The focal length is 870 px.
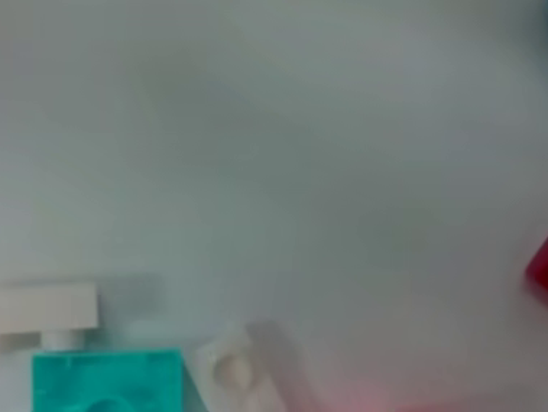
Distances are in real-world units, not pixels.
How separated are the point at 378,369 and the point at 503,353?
31 mm

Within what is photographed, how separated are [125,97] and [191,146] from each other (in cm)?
2.0

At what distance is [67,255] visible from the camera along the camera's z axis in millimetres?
199

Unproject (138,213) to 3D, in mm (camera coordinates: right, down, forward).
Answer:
(-32, 2, 203)

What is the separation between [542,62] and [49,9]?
0.12m

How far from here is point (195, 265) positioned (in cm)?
20.4

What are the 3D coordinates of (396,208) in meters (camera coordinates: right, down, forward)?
(0.030, 0.001, 0.214)

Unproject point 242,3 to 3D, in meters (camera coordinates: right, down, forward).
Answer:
(-0.008, -0.050, 0.217)

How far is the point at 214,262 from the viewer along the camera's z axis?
0.20 meters

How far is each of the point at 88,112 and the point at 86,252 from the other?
34 millimetres

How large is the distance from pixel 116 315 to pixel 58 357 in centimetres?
1.8

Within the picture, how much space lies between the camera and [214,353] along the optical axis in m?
0.19

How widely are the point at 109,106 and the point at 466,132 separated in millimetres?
88

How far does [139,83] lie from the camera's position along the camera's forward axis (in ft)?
0.69

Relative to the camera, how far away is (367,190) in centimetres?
21.4

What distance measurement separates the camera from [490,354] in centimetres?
21.2

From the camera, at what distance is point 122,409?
0.19 m

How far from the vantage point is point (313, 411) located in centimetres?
20.2
